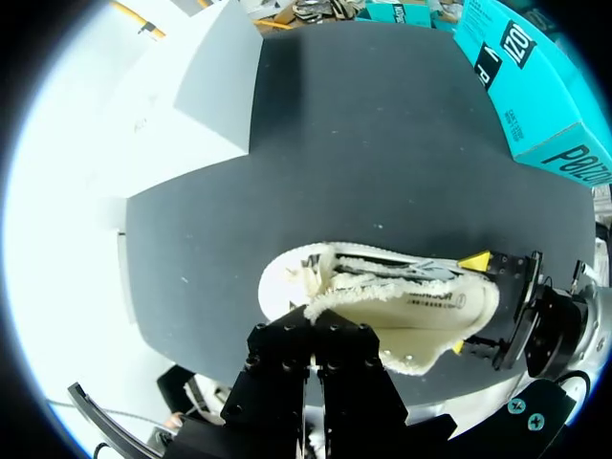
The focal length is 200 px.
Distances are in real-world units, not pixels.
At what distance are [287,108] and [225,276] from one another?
250mm

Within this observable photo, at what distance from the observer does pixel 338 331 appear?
0.082 meters

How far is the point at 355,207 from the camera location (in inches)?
8.71

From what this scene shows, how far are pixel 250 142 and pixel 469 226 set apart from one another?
0.999ft

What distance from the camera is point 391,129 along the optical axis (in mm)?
209

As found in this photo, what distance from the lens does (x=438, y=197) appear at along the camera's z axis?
0.198 meters

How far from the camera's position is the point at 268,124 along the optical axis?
245 mm

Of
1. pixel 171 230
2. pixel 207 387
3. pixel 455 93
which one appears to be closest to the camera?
pixel 455 93

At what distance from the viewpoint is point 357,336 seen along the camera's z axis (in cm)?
7.8

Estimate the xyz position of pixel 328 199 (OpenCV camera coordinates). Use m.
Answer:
(0.019, -0.041, 0.228)

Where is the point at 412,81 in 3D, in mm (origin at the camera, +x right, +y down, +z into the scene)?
(143, -217, 198)

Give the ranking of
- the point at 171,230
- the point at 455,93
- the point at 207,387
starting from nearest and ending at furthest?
the point at 455,93, the point at 171,230, the point at 207,387

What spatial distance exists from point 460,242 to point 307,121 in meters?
0.242

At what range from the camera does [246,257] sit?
0.252 metres

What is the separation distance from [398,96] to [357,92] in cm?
5.6

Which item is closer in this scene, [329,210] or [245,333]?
[329,210]

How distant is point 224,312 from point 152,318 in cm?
24.1

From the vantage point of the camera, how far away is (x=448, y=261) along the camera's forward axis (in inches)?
7.27

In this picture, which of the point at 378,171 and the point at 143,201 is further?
the point at 143,201

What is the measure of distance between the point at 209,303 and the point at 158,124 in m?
0.252

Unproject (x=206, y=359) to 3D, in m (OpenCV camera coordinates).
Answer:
(-0.191, 0.224, 0.278)

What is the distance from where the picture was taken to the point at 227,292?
0.854 feet

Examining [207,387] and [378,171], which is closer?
[378,171]
